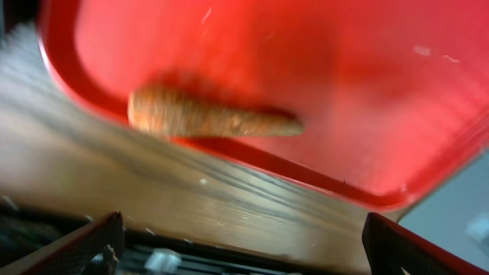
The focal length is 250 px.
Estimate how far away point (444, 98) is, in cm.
24.3
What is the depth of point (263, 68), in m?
0.195
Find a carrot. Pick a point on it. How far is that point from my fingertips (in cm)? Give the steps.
Where the fingertips would meet: at (242, 226), depth ≈ 9.5 cm
Carrot: at (169, 114), depth ≈ 16.8 cm
Ahead = object depth − fingertip depth = 16.8 − 9.5 = 7.3 cm
Right of the fingertips ≈ -5.0 cm
Down from the fingertips ≈ -5.0 cm
Total distance = √(ahead² + right² + down²) = √(7.3² + (-5.0)² + (-5.0)²) = 10.2 cm
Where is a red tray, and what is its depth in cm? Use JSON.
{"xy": [372, 66], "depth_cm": 21.0}
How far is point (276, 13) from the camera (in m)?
0.174
